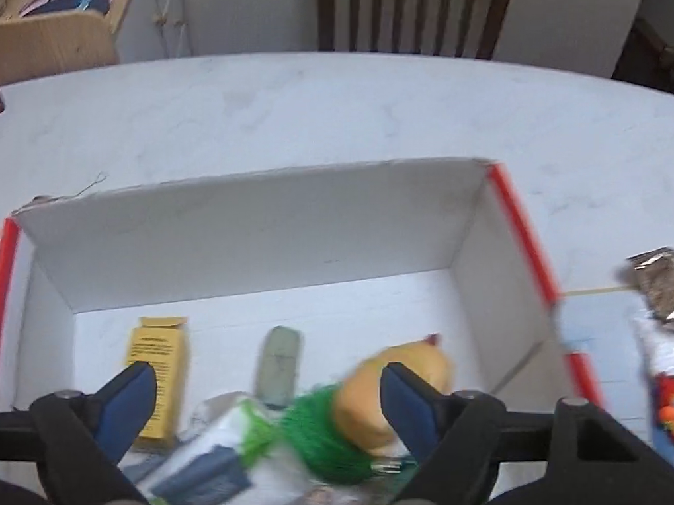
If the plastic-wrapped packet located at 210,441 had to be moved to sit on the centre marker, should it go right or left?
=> Right
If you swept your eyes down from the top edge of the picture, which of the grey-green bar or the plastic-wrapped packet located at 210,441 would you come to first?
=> The grey-green bar
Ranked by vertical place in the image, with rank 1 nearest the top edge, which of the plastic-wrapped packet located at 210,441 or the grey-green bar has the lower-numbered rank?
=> The grey-green bar
